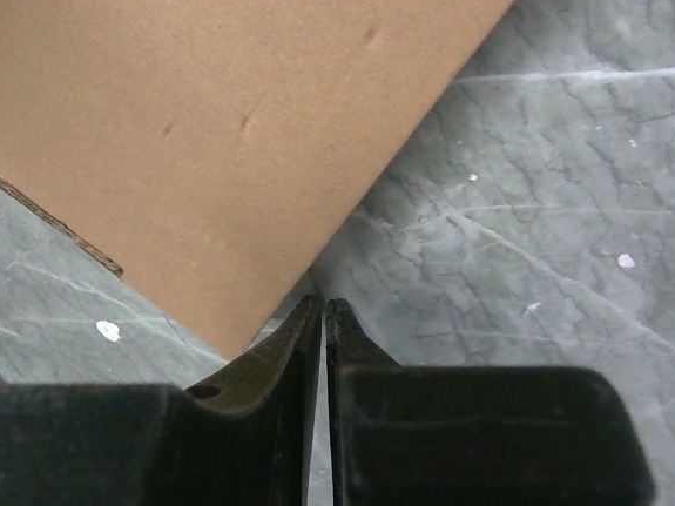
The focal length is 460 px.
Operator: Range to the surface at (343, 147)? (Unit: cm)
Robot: 10.3cm.
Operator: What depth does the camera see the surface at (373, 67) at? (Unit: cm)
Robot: 9.5cm.
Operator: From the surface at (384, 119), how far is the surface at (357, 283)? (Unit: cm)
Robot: 6.2cm.
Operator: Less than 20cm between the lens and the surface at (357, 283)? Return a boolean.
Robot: True
